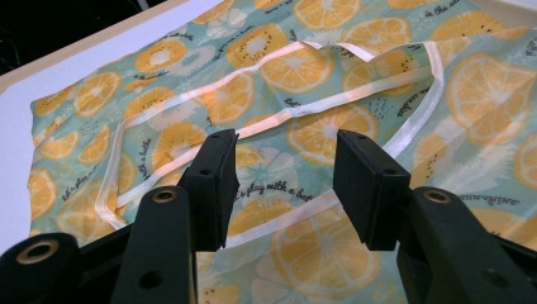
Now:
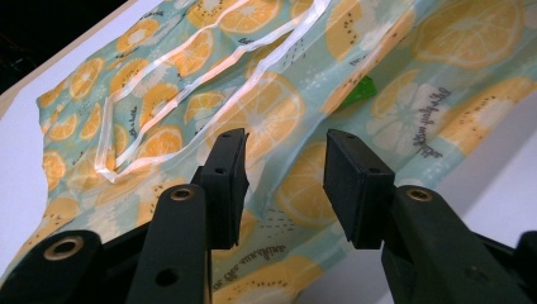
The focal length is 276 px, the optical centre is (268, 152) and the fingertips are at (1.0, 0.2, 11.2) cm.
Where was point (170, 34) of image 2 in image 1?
[205, 70]
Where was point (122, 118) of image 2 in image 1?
[131, 148]
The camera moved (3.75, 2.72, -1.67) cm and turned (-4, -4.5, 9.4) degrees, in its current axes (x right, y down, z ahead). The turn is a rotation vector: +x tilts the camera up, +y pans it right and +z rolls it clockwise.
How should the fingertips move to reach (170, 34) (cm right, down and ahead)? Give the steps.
Same point in image 1: (205, 70)
Lens distortion: small
Without the rotation = (205, 70) rotated by (4, 4.5, -9.4) degrees = (212, 60)
Parallax in x = 212 - 170 = 42 px
Pixels from centre = 212 - 268 = -56 px
Depth = (focal length × move right - pixels from centre × move ahead) / parallax = (276 × 3.75 - (-56) × (-1.67)) / 42 = (1035 - 93.52) / 42 = 941.48 / 42 = 22.4 cm
Right of the camera = (x - centre x) × depth / focal length = (170 - 268) × 22.4 / 276 = -8.0 cm
Down from the camera = (y - centre y) × depth / focal length = (34 - 152) × 22.4 / 276 = -9.6 cm
Offset = (right, down, depth) - fingertips = (-8.0, -9.6, 22.4) - (1.0, 0.2, 11.2) = (-9.0, -9.8, 11.2) cm
Is that point where the fingertips would close? no
